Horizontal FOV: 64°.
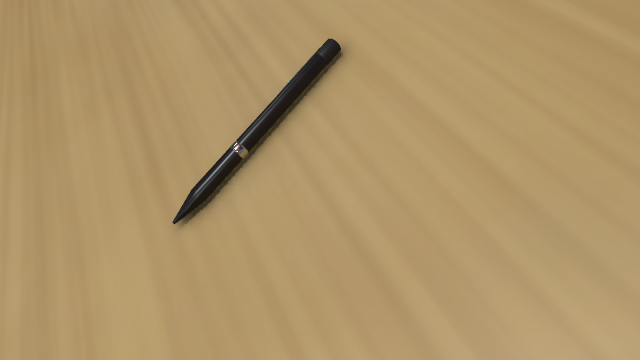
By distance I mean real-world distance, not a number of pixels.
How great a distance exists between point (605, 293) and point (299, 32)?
23.9cm

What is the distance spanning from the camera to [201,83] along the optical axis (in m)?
0.350

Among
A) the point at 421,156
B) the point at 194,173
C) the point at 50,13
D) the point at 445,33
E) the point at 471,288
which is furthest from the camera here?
the point at 50,13

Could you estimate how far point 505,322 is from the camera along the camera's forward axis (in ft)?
0.580

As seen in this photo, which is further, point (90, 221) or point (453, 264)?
point (90, 221)

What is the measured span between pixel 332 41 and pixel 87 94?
22.8 centimetres

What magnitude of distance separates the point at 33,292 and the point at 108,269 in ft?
0.182

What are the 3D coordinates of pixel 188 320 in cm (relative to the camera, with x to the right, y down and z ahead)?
(-6.1, 6.5, 23.6)

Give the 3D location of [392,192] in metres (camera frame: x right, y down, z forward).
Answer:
(0.033, 0.006, 0.229)

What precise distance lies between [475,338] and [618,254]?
5.6 cm

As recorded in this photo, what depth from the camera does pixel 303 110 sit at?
0.944 feet

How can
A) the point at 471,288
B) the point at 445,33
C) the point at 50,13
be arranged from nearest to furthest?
1. the point at 471,288
2. the point at 445,33
3. the point at 50,13

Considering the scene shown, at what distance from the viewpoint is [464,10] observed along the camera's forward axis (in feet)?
0.914

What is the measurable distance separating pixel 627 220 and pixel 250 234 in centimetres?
16.0

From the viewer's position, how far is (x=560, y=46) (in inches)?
9.29

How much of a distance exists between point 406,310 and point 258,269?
75mm

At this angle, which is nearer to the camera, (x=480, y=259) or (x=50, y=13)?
(x=480, y=259)

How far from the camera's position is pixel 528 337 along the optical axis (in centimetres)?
17.1

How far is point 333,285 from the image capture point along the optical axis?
8.43 inches

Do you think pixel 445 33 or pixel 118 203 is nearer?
pixel 445 33

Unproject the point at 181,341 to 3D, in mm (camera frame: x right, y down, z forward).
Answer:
(-63, 73, 231)

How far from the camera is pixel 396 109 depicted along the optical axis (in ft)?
0.845

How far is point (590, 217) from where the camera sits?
18.5 cm
